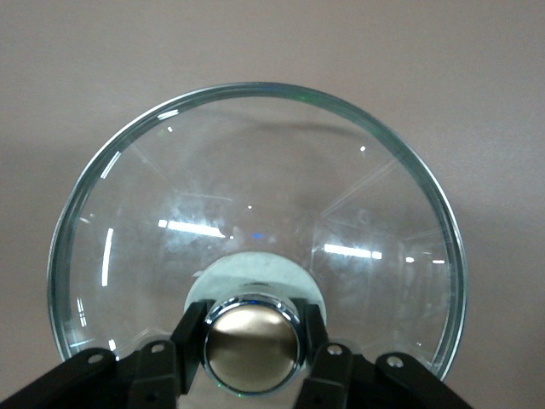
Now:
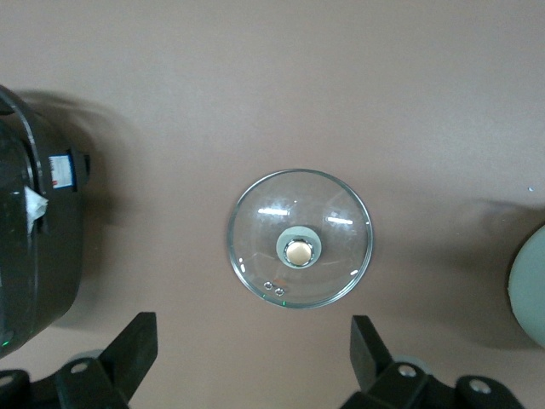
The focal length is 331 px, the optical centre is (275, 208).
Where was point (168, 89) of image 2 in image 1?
out of view
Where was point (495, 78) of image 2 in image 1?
out of view
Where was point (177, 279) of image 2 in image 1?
[17, 356]
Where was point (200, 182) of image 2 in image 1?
[65, 167]
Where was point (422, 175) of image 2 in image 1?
[504, 166]
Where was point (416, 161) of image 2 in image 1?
[493, 139]
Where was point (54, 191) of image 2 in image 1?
out of view
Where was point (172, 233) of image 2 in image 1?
[9, 265]
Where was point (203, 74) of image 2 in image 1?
out of view
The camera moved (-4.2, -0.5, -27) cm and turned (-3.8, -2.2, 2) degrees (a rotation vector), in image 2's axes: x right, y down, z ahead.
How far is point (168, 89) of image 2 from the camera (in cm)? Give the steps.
Match in image 1: out of view, so can't triangulate
Depth ≈ 52.4 cm
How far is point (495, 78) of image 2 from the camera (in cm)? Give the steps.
Match in image 1: out of view, so can't triangulate
Depth ≈ 49.3 cm
